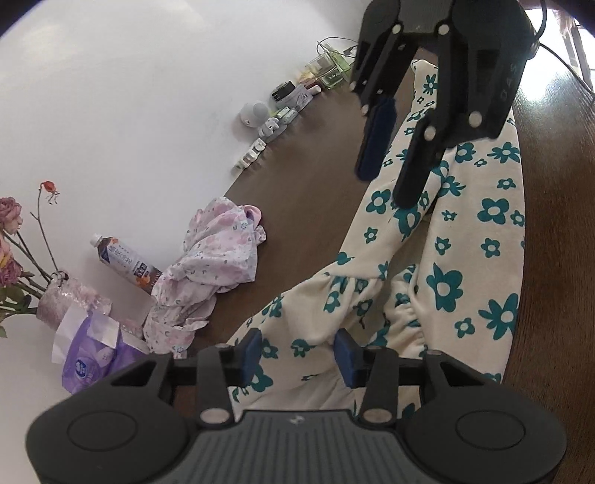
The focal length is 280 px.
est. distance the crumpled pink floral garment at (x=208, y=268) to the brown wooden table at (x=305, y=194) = 6.8 inches.
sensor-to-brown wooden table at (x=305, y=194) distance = 15.5 inches.
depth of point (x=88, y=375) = 12.8 inches.
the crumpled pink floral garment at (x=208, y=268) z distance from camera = 13.8 inches.
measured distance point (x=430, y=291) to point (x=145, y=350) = 17.8 inches.
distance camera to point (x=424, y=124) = 4.6 inches.
